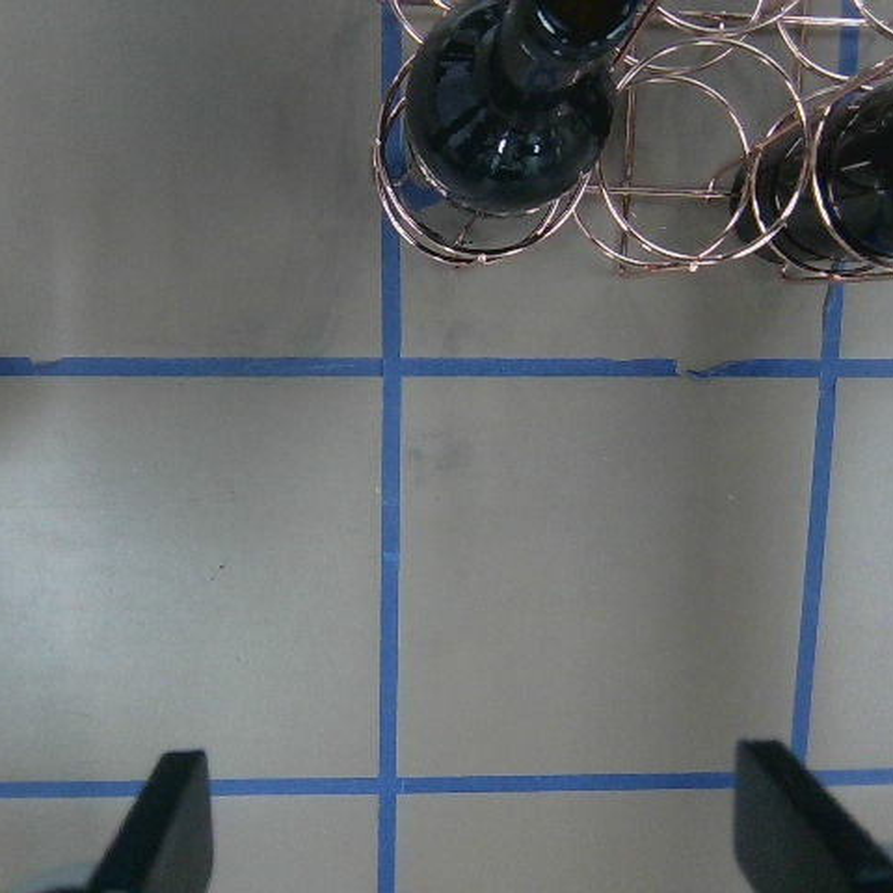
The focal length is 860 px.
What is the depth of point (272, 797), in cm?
49.2
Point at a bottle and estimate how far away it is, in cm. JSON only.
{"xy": [512, 79], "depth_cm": 24.1}
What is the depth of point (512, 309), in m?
0.458
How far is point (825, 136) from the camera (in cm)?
34.5
